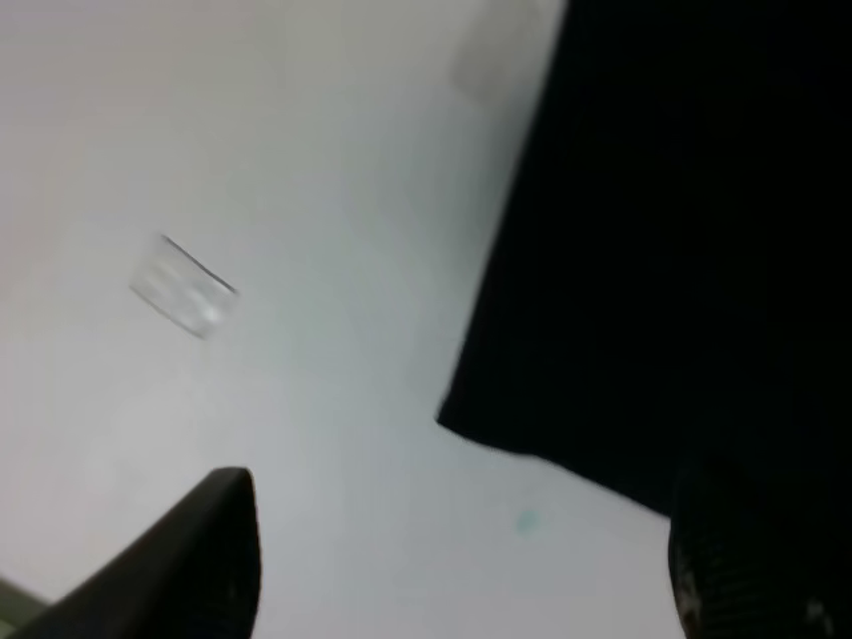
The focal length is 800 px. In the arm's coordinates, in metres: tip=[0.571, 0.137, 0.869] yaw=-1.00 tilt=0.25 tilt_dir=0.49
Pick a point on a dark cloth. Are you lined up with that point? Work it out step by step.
Dark cloth: at (660, 316)
Spot straight below the gripper: (432, 349)
Gap right in the picture: about 0.070 m
Gap up in the picture: about 0.012 m
Picture right, in the arm's axes = (cos(yaw), sin(yaw)) = (cos(-1.00), sin(-1.00)) = (0.540, -0.841)
Picture up, in the arm's axes = (-sin(yaw), cos(yaw)) = (0.841, 0.540)
Move = gap right * picture right + gap up * picture up = 0.070 * (0.540, -0.841) + 0.012 * (0.841, 0.540) = (0.048, -0.052) m
Target = tip + move = (0.571, 0.137) + (0.048, -0.052) = (0.619, 0.085) m
Length of the move = sqrt(0.048^2 + (-0.052)^2) = 0.071 m
Lined up (within 0.02 m)? 0.071 >= 0.02, so no
